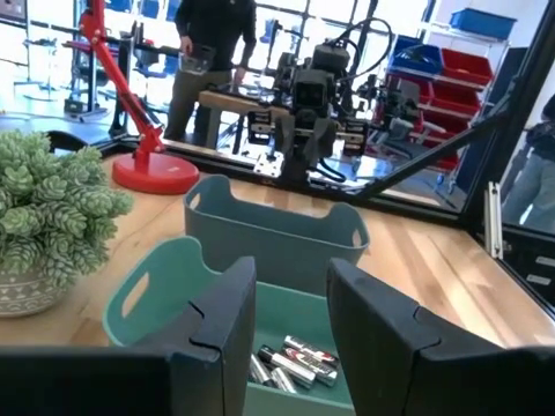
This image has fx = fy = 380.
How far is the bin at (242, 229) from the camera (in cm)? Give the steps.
True size: about 18.4 cm
Opposite edges: (185, 215), (360, 255)
Size in pixels = sqrt((360 - 185)^2 + (255 - 215)^2) = 180 px
Depth = focal length * true size / size in pixels = 380 * 18.4 / 180 = 38.8 cm
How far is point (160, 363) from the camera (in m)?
0.04
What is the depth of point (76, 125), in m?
3.36
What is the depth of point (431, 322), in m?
0.07
